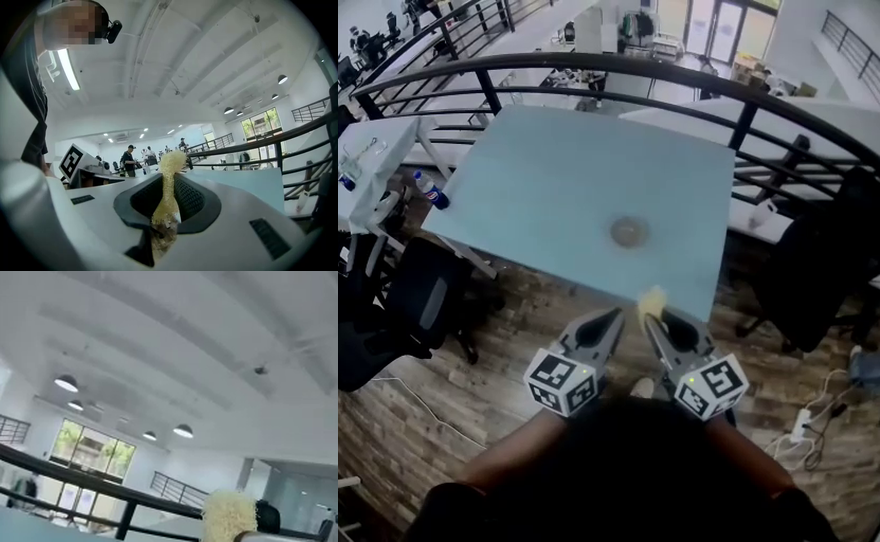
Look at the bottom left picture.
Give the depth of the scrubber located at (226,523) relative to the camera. I'd estimate 0.119 metres.
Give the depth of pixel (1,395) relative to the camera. I'd estimate 4.591 metres.
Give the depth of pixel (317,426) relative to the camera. I'd estimate 3.182 metres.
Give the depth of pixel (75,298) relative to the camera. I'd estimate 3.754 metres.
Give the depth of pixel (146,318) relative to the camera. I'd estimate 3.814 metres.
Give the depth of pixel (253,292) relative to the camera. I'd estimate 2.464 metres.
